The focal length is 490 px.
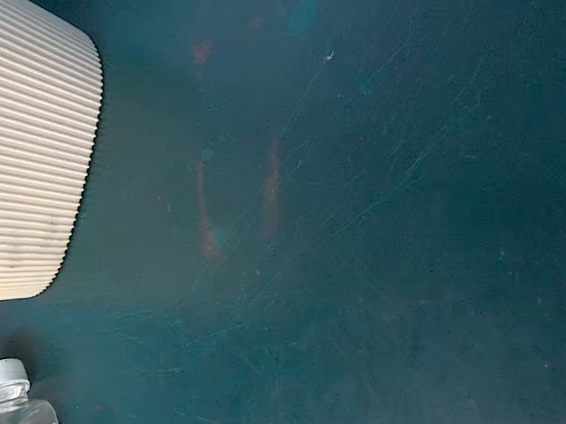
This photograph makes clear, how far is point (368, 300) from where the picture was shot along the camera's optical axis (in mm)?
222

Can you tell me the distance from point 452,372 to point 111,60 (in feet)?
0.924

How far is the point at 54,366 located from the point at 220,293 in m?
0.160

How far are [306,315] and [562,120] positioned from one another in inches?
5.02

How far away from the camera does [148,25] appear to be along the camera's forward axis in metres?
0.323

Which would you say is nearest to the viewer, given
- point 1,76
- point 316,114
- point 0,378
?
point 316,114

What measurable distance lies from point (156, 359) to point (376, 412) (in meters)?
0.136

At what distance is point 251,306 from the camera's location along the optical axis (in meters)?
0.255

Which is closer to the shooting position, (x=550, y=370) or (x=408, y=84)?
(x=550, y=370)

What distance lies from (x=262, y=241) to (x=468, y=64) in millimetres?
120

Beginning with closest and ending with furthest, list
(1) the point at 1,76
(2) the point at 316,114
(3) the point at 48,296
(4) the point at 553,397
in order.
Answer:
(4) the point at 553,397 < (2) the point at 316,114 < (1) the point at 1,76 < (3) the point at 48,296

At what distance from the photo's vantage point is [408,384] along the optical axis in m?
0.209

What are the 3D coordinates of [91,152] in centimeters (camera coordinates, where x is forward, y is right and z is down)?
(33.6, -13.5, -3.9)

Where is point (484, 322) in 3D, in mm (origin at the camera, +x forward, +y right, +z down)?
(197, 77, 40)

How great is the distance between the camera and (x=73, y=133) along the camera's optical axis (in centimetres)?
32.3

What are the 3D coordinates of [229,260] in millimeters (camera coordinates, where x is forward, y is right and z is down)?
(265, -30, 24)

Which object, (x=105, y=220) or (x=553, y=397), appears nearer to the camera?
(x=553, y=397)

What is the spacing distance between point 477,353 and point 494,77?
101mm

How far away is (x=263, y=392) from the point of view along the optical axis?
24.5cm

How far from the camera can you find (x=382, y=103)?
230 millimetres

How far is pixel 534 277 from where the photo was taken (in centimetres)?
19.0

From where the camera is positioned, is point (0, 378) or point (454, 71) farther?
point (0, 378)

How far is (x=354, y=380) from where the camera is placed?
22.1 cm
